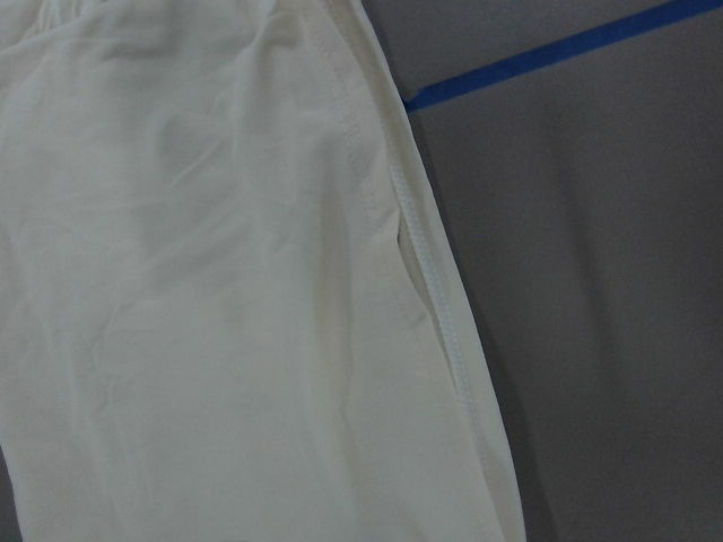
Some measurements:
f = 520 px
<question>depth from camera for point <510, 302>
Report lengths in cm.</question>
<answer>26.7 cm</answer>
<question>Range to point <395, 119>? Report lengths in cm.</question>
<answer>27.3 cm</answer>
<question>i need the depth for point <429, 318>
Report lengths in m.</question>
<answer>0.272 m</answer>
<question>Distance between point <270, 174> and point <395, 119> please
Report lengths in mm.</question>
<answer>73 mm</answer>
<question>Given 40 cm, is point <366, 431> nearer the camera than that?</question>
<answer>Yes</answer>
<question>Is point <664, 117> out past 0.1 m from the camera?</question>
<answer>Yes</answer>
